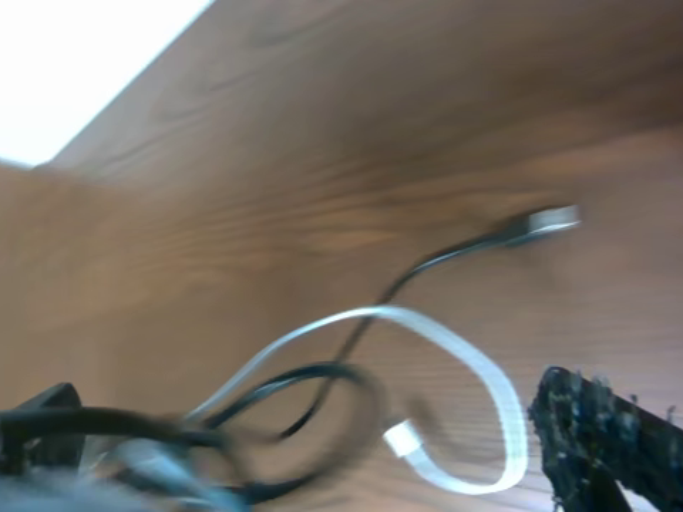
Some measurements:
From the camera's viewpoint, the closer of the spot at pixel column 387, row 356 and the spot at pixel column 197, row 379 is the spot at pixel column 387, row 356.
From the camera's viewpoint, the closer of the spot at pixel column 46, row 333 and the spot at pixel column 218, row 367 is the spot at pixel column 218, row 367.
From the camera's viewpoint, the closer of the spot at pixel column 248, row 154 and the spot at pixel column 427, row 47 is the spot at pixel column 427, row 47.
The distance separating the spot at pixel column 197, row 379 and the spot at pixel column 46, row 333 is roughly 47 centimeters.
